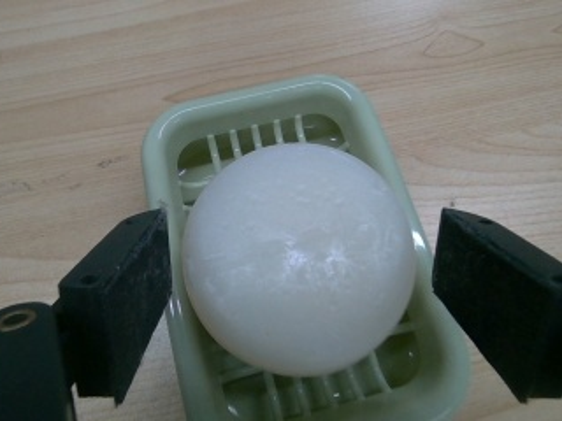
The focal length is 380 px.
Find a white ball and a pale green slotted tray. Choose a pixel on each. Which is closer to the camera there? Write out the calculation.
White ball: pixel (299, 244), depth ≈ 9.4 cm
Pale green slotted tray: pixel (404, 385), depth ≈ 11.4 cm
Depths: 9.4 < 11.4
Closer: white ball
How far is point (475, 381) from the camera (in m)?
0.140
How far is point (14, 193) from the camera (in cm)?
16.3
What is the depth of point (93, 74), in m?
0.182
